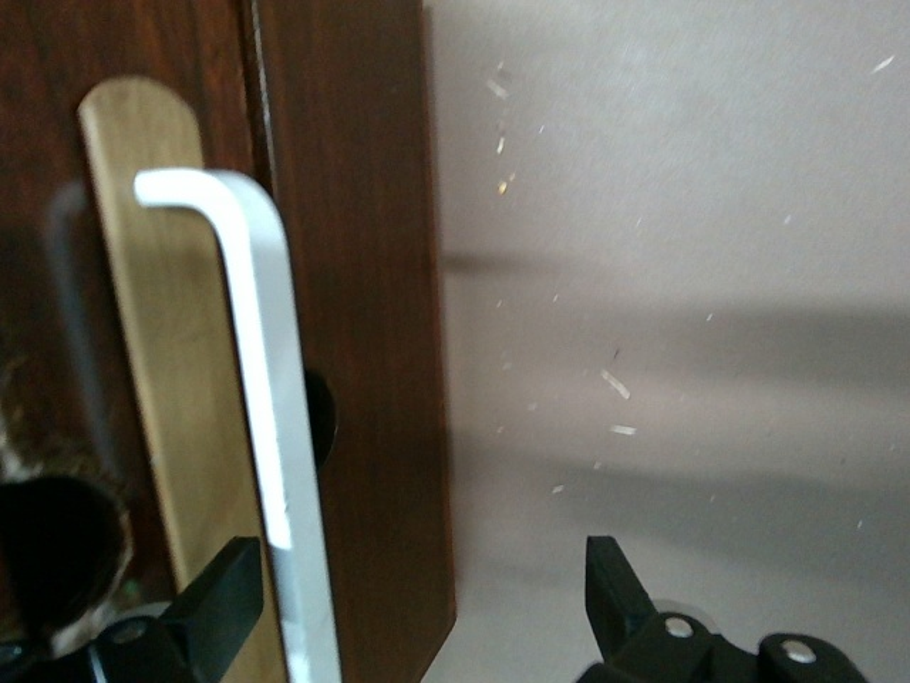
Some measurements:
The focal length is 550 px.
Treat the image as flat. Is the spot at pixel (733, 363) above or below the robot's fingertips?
The spot at pixel (733, 363) appears above the robot's fingertips in the image.
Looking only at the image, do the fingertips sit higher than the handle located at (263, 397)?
No.
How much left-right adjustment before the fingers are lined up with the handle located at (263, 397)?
From here, 3.6 cm to the left.
